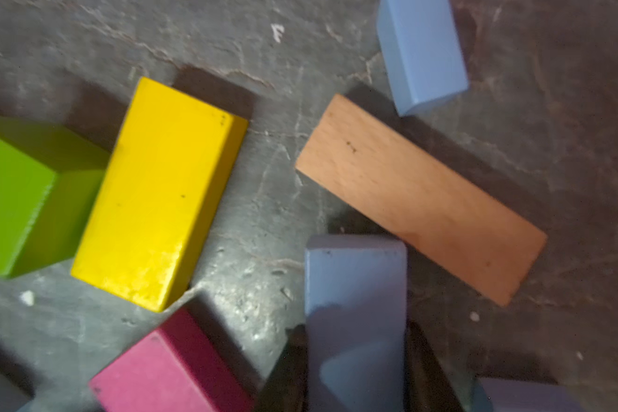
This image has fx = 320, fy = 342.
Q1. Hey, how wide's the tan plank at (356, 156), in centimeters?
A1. about 2.4 cm

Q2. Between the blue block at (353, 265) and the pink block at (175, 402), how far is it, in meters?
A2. about 0.068 m

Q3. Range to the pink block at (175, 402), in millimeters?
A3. about 95 mm

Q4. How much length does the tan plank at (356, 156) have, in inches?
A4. about 2.9 in

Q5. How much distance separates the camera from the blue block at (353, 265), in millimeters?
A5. about 86 mm

